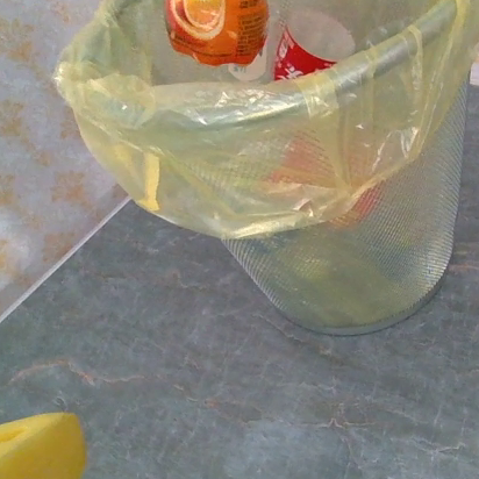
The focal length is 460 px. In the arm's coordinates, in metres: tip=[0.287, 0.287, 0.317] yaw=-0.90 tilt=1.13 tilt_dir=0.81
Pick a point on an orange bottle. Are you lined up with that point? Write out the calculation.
Orange bottle: at (216, 27)
Where the gripper would land, going straight down: below the picture
Gap right in the picture ≈ -0.059 m
Gap up in the picture ≈ 0.238 m
Picture right, in the arm's axes = (cos(yaw), sin(yaw)) = (cos(-0.90), sin(-0.90)) = (0.622, -0.783)
Picture up, in the arm's axes = (-sin(yaw), cos(yaw)) = (0.783, 0.622)
Move = gap right * picture right + gap up * picture up = -0.059 * (0.622, -0.783) + 0.238 * (0.783, 0.622) = (0.150, 0.194) m
New position = tip + move = (0.287, 0.287) + (0.150, 0.194) = (0.437, 0.481) m
Length of the move = sqrt(0.150^2 + 0.194^2) = 0.245 m
Lined up (within 0.02 m)? 0.245 >= 0.02, so no
